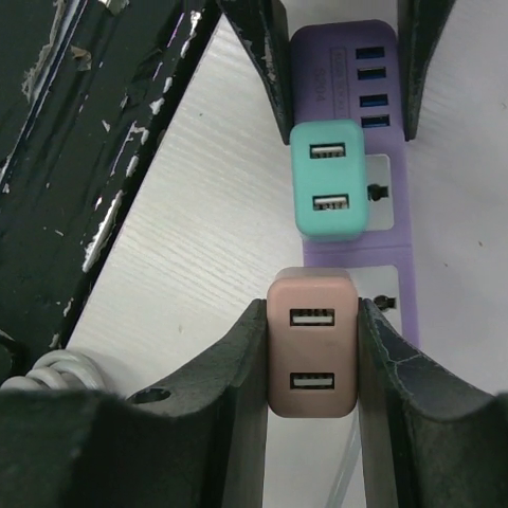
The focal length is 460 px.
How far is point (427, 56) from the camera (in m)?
0.171
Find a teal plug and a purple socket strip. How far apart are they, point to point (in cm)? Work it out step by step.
Teal plug: at (325, 142), depth: about 15.6 cm
Purple socket strip: at (347, 87), depth: about 20.2 cm
Offset across the image: about 3.7 cm
Depth offset = 20.2 - 15.6 = 4.6 cm
Distance = sqrt(offset across the image^2 + depth offset^2) = sqrt(3.7^2 + 4.6^2) = 5.9 cm
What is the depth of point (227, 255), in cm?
24.0
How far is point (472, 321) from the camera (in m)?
0.235
